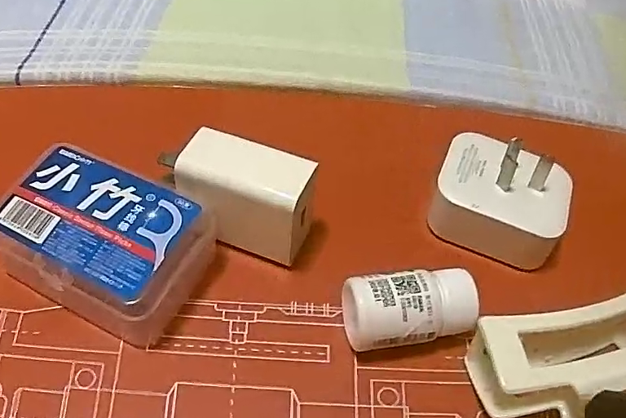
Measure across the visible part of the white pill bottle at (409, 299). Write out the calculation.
Physical size ≈ 2.6 cm
Opposite edges: (406, 270), (415, 342)
Size in the image = √((415 - 406)² + (342 - 270)²) = 73 px
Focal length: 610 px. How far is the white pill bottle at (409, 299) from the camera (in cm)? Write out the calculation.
Depth = focal length × physical size / size in the image = 610 × 2.6 / 73 = 21.7 cm
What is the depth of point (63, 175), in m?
0.220
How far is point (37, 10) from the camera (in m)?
0.319
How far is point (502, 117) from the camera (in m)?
0.315
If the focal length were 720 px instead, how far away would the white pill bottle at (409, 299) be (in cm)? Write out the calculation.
Depth = focal length × physical size / size in the image = 720 × 2.6 / 73 = 25.6 cm
